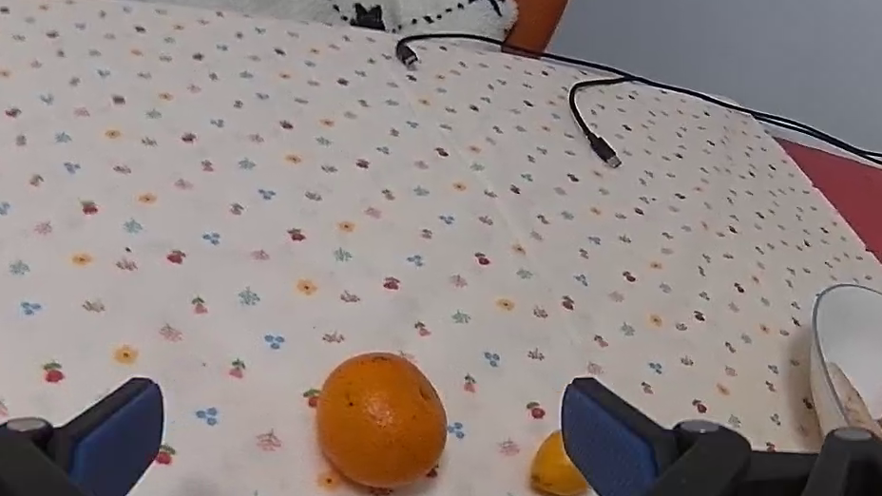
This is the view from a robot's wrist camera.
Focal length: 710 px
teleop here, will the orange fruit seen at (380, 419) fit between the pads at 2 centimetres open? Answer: No.
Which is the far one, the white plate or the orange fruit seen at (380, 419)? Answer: white plate
